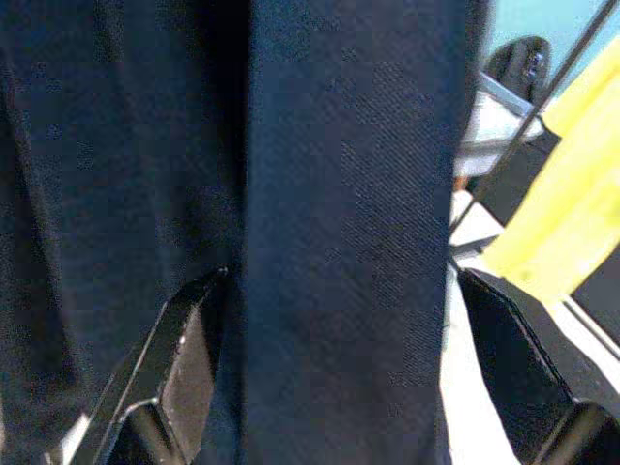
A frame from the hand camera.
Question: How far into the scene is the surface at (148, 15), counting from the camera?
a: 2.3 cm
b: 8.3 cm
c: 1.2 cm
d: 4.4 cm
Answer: b

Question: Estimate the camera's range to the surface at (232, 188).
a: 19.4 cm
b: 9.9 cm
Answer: b

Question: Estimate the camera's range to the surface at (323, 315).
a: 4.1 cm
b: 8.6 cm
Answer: b

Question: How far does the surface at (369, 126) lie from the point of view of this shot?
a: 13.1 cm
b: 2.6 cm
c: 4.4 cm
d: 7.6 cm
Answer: d

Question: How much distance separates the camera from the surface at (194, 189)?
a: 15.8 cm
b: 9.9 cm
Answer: b

